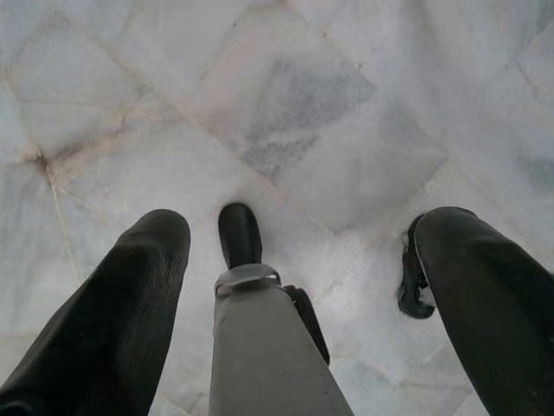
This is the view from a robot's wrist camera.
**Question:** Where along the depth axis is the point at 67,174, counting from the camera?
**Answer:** 60.1 cm

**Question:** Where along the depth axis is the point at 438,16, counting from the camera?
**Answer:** 59.2 cm

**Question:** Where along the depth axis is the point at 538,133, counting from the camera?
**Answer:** 63.1 cm

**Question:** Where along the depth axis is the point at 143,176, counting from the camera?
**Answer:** 60.7 cm

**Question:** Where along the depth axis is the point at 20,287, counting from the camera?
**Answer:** 63.3 cm

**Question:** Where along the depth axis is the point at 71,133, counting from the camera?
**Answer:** 59.0 cm

